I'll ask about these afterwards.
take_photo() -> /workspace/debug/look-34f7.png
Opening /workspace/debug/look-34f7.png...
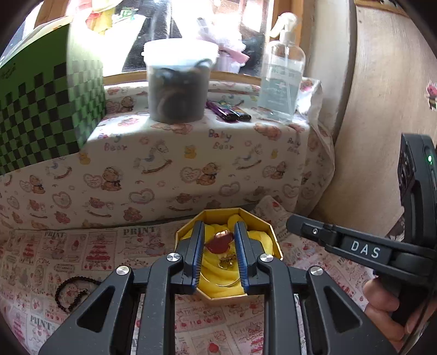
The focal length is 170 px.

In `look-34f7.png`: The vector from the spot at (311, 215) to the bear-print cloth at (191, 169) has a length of 310 mm.
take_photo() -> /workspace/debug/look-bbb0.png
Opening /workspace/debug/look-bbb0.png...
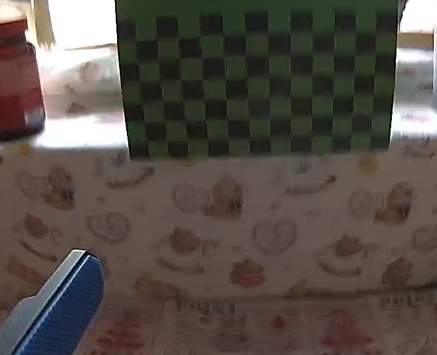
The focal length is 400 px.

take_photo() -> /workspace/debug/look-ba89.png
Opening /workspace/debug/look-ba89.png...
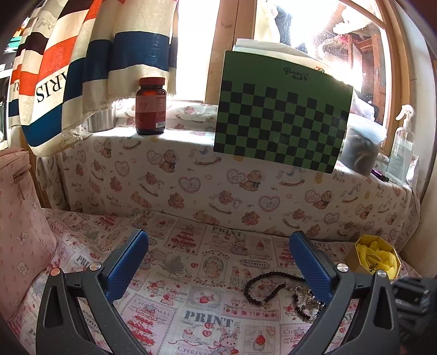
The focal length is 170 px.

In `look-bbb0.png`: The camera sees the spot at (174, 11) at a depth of 219 mm.
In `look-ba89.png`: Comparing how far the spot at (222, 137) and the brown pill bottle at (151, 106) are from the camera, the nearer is the spot at (222, 137).
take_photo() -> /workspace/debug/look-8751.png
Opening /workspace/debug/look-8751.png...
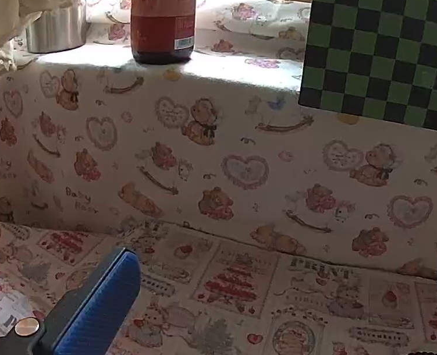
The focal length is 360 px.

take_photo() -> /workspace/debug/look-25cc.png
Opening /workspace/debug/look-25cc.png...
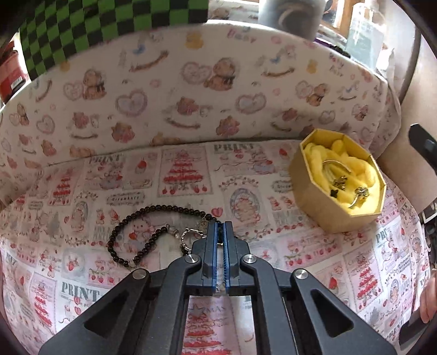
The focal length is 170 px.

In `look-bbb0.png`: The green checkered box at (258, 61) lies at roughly 229 mm from the camera.
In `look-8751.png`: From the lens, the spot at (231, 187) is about 286 mm away.
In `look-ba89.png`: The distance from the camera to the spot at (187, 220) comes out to 299 mm.
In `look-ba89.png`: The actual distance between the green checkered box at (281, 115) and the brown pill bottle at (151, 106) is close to 200 mm.
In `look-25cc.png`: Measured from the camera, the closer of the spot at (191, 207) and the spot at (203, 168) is the spot at (191, 207).
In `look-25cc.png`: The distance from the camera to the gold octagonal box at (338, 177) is 164 mm.
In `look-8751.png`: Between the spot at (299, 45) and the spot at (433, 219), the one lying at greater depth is the spot at (299, 45).
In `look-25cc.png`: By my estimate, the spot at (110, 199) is 149 mm from the camera.
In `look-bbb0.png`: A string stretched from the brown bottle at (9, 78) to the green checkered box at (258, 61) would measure 209 mm.
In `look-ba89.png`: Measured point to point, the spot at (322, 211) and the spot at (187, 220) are 246 mm apart.
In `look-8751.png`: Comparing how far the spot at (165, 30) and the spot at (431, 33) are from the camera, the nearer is the spot at (431, 33).
